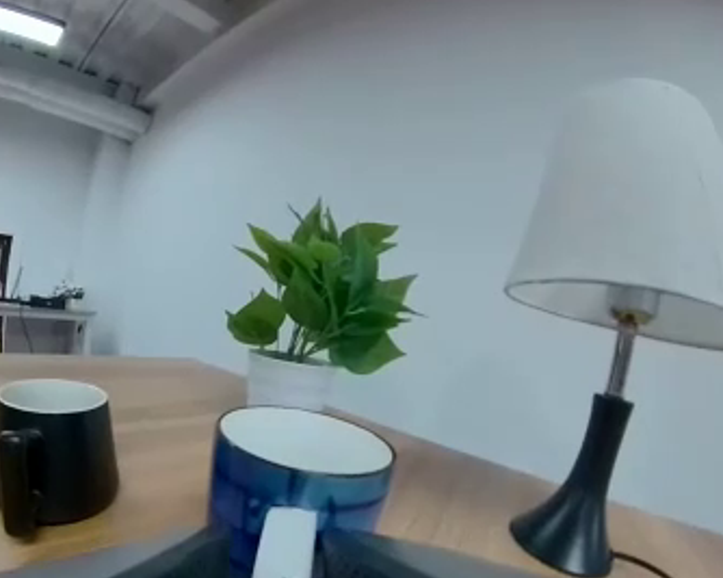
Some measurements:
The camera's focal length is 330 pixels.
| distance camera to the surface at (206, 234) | 5 ft |
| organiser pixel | not found |
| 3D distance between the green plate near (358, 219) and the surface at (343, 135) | not in frame |
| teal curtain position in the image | teal curtain not found |
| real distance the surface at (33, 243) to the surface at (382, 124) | 9 ft |
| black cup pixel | (50, 449) |
